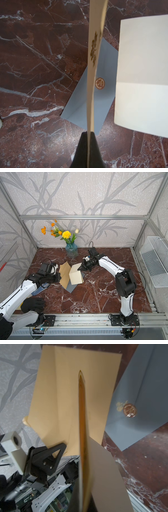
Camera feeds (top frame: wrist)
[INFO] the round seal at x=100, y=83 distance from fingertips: 17 centimetres
